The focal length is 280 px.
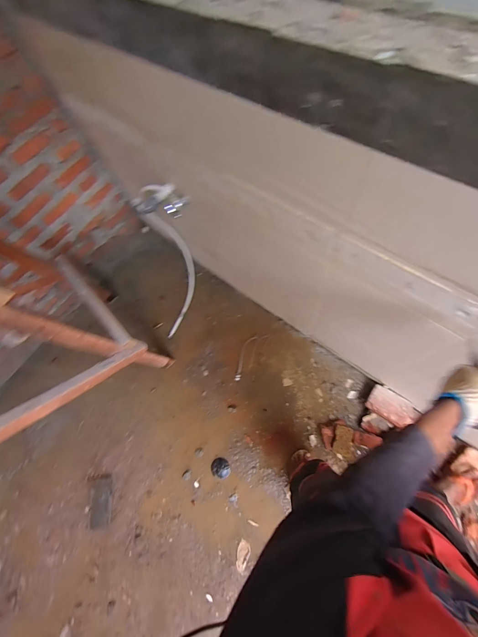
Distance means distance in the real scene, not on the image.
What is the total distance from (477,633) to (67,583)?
4.727ft

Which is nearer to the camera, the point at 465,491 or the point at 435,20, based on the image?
the point at 435,20

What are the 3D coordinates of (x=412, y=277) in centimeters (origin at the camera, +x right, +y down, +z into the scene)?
(35.1, -8.3, 56.5)

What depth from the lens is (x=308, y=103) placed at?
41.1 cm

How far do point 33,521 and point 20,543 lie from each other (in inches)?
3.20

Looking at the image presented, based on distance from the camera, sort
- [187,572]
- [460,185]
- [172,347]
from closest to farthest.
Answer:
[460,185] → [187,572] → [172,347]

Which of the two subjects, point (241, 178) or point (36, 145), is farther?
point (36, 145)

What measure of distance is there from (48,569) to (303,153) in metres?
1.689

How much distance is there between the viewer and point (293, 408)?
1254mm

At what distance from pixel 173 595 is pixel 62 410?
0.898 metres

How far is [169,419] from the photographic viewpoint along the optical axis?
129.3 centimetres

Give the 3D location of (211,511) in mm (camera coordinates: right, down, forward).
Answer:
(-113, 791, 1138)

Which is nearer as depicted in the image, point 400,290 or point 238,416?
point 400,290

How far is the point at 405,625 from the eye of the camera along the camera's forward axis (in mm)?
187

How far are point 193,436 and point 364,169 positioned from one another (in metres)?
1.178

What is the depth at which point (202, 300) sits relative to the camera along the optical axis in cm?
149.5

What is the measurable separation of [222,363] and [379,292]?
0.850 meters

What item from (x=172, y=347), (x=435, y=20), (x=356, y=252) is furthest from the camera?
(x=172, y=347)

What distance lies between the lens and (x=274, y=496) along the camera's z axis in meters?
1.130

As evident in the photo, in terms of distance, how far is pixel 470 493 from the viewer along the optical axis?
0.943 m

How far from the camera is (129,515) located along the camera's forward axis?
115.7cm

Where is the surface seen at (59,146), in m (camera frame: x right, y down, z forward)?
(-0.727, -0.694, 1.126)

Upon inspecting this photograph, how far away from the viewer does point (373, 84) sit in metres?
0.340
